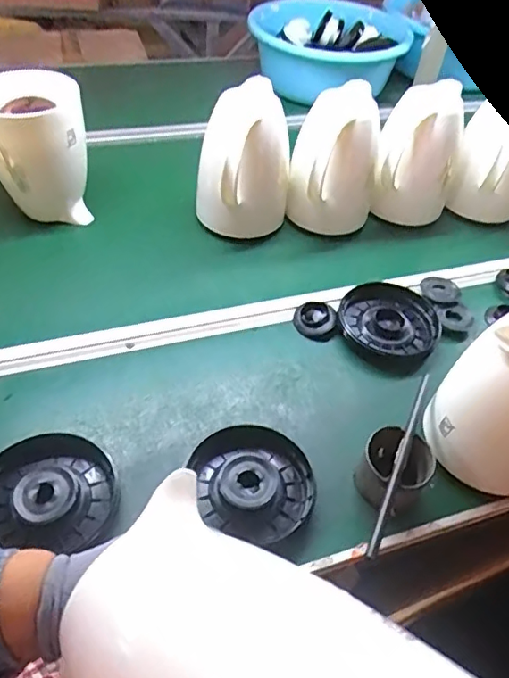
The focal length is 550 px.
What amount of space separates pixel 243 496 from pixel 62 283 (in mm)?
404

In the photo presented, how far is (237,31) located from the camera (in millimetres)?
2234

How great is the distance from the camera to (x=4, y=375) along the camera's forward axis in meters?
0.652

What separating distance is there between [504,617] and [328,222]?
598 millimetres

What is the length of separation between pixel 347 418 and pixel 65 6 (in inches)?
54.37

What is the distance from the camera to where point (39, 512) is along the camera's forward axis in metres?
0.528

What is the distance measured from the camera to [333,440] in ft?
2.124

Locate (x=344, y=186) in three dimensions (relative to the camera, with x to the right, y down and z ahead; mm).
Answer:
(137, -233, 832)

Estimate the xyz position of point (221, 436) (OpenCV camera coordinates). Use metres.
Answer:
(-0.036, 0.108, 0.603)

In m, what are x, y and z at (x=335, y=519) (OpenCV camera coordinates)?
(0.087, 0.195, 0.589)

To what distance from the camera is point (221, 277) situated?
2.747 ft

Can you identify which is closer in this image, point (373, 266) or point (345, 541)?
point (345, 541)

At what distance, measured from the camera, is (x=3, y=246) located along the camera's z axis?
2.436 ft

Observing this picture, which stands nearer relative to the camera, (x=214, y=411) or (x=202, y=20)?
(x=214, y=411)

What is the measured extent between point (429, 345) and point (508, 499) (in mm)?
217

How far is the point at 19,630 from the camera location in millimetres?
318

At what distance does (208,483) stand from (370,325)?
0.322 m

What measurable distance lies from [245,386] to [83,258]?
319mm

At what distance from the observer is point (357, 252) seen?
35.33 inches

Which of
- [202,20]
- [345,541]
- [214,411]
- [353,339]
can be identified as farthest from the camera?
[202,20]

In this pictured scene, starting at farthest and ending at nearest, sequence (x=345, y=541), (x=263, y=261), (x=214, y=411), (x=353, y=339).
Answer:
(x=263, y=261) > (x=353, y=339) > (x=214, y=411) > (x=345, y=541)

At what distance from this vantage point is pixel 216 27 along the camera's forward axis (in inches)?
85.84
